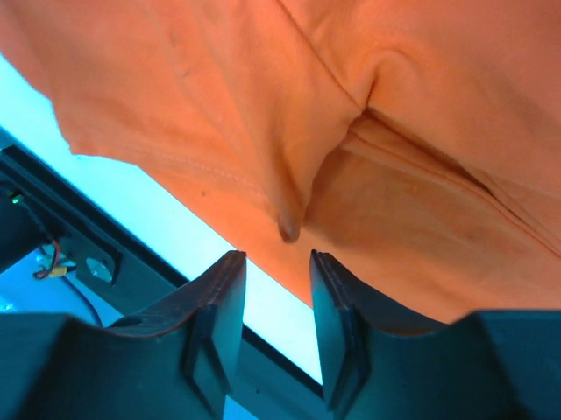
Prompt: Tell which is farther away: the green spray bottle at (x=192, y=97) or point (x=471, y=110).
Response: No green spray bottle in view.

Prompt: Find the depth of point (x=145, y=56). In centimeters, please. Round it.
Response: 15

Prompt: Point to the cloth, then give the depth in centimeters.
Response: (x=220, y=105), 14cm

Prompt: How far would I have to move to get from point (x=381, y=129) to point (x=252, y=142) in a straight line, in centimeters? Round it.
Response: 5

